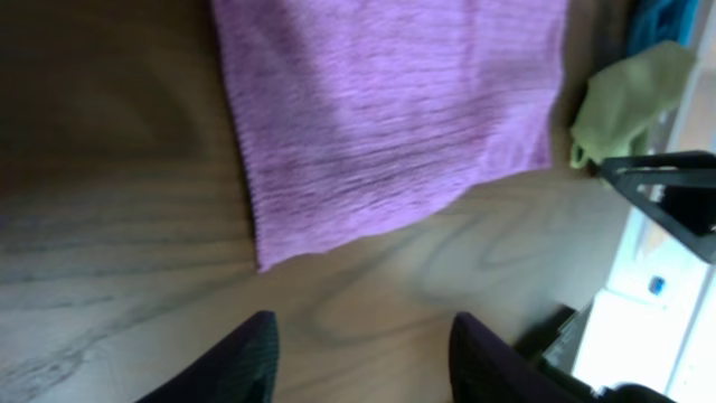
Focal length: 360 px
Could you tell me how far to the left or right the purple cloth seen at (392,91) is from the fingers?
1.6 centimetres right.

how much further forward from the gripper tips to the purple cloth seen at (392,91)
11.9 centimetres.

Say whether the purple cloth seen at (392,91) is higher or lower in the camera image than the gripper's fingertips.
Higher.

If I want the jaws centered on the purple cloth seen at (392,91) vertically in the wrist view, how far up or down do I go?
4.2 centimetres up.

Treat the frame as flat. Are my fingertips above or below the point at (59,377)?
Above.

